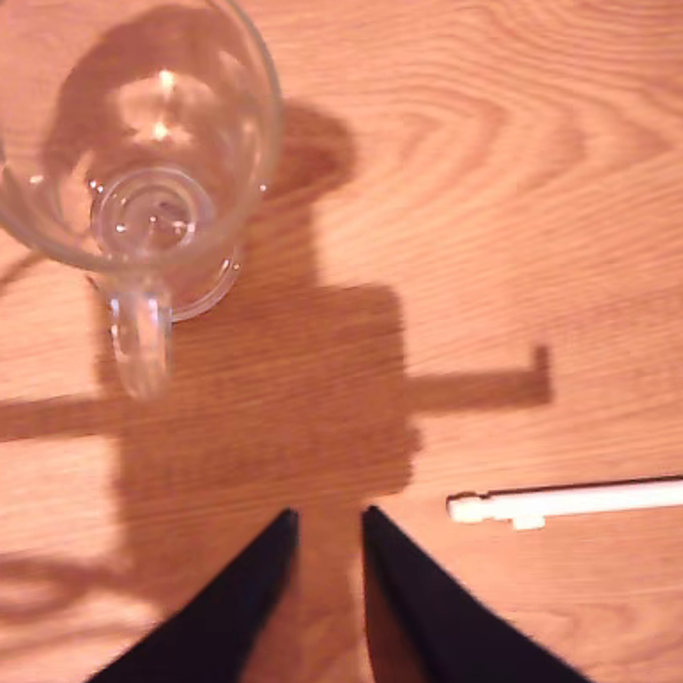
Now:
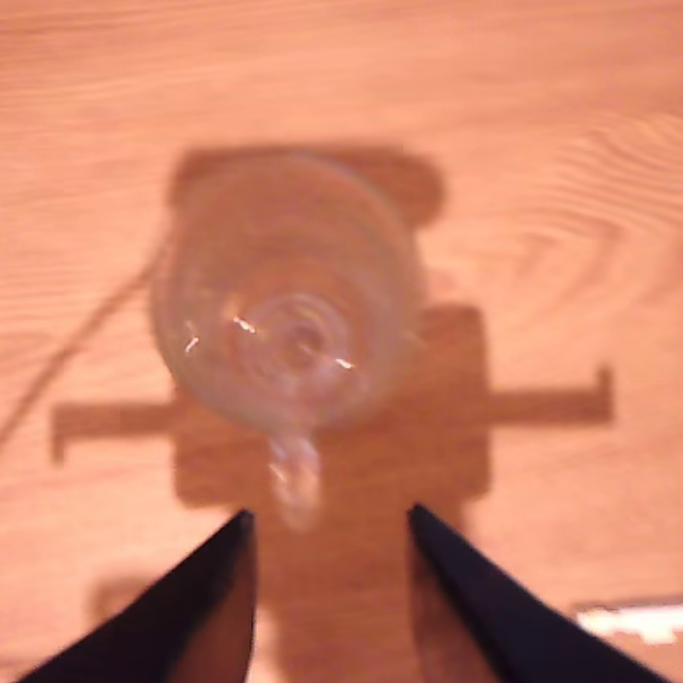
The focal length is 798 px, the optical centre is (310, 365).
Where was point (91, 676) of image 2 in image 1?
on the gripper
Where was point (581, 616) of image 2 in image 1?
[455, 506]
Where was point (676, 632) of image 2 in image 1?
[545, 518]
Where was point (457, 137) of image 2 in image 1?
[338, 3]
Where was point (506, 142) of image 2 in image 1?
[390, 12]
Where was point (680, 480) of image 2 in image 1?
[555, 369]
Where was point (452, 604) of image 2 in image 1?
on the gripper
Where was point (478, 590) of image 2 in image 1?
on the gripper
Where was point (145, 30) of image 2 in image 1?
out of view
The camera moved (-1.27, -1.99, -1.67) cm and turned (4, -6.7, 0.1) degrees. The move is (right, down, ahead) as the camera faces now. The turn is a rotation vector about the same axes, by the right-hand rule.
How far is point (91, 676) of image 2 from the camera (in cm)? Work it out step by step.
Same point in image 1: it moves with the camera, so can't triangulate
Estimated depth ≈ 8.2 cm
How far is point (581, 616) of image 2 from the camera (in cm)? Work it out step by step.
Same point in image 1: (455, 506)
Lens distortion: small
Corrected for the turn = (455, 506) rotated by (-4, 6.7, -0.1) degrees = (557, 569)
Parallax in y = 569 − 616 = -47 px
Pixels from centre = 569 − 365 = 204 px
Depth = (focal length × move down − pixels from centre × move ahead) / parallax = (798 × (-1.99) − 204 × (-1.67)) / (-47) = (-1588.02 − (-340.68)) / (-47) = -1247.34 / (-47) = 26.5 cm
